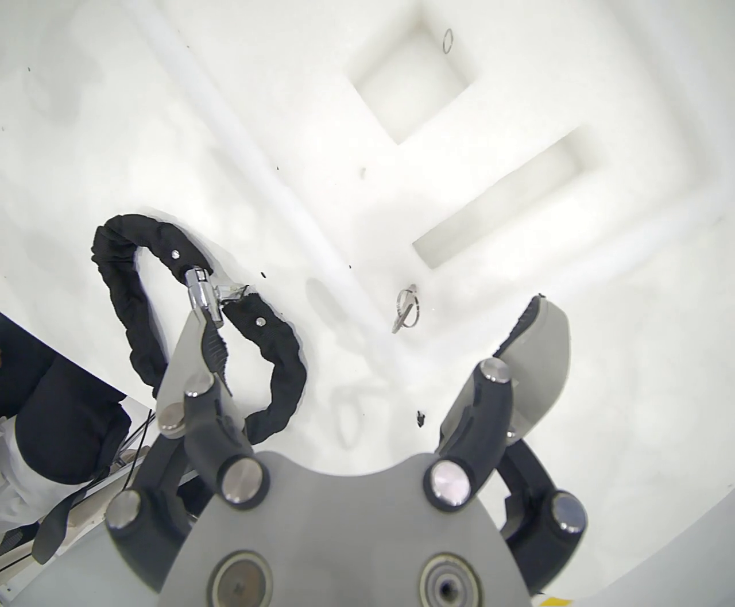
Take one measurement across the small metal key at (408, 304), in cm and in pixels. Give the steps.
Real span ≈ 3.3 cm
Edges: (405, 327), (411, 284)
Span in the image = √((411 - 405)² + (327 - 284)²) = 43 px
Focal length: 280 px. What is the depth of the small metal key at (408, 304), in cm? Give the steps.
Depth = focal length × real span / span in the image = 280 × 3.3 / 43 = 21.5 cm
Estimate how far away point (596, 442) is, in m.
0.20
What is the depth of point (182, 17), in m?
0.14
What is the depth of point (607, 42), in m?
0.11
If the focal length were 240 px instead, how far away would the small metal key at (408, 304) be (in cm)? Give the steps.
Depth = focal length × real span / span in the image = 240 × 3.3 / 43 = 18.4 cm
